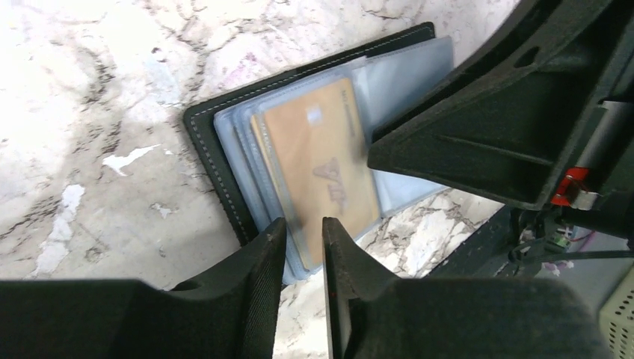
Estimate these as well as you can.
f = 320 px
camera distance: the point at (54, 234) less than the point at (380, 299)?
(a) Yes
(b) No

b

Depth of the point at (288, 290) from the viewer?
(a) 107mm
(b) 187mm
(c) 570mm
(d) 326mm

b

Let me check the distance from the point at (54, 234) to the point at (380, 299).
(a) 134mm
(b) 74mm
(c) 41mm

a

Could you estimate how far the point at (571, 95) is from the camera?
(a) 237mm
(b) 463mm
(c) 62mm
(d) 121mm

d

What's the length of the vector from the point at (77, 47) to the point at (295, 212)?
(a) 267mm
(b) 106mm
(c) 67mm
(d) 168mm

b

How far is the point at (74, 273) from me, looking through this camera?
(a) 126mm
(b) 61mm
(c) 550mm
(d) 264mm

a

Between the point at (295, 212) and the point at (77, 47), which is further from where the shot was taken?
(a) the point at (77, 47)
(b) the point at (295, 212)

b

